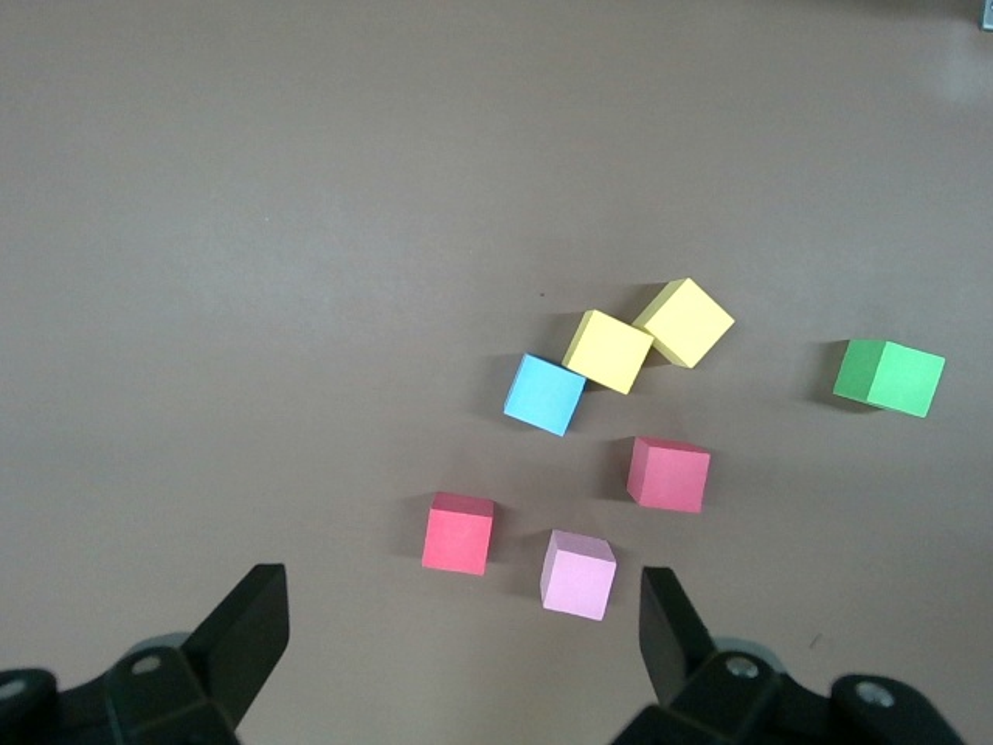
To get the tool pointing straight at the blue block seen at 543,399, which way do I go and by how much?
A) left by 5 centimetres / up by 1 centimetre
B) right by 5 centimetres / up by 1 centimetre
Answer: B)
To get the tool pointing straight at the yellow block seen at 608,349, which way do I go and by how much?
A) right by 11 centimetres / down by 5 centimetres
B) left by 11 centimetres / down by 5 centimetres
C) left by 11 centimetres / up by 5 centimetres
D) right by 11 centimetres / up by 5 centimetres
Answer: D)
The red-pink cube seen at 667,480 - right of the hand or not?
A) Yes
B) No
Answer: A)
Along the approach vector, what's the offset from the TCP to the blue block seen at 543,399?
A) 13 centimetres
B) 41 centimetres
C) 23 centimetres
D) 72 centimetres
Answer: B)
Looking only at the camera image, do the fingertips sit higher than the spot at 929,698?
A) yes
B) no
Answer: A)
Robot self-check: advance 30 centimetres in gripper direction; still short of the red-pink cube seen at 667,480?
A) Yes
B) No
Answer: A)
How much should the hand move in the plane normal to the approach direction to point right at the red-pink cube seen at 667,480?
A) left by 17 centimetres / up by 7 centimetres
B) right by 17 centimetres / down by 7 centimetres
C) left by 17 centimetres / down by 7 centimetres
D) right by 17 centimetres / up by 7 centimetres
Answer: B)
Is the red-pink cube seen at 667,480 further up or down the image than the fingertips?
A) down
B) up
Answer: B)
